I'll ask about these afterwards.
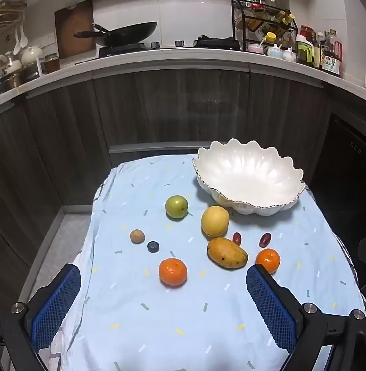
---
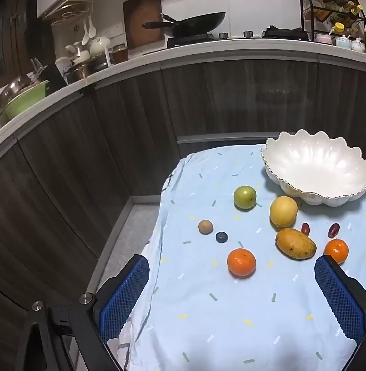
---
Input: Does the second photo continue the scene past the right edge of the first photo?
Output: no
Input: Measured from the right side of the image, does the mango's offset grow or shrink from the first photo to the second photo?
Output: shrink
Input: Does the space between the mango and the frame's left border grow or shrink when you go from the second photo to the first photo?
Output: shrink
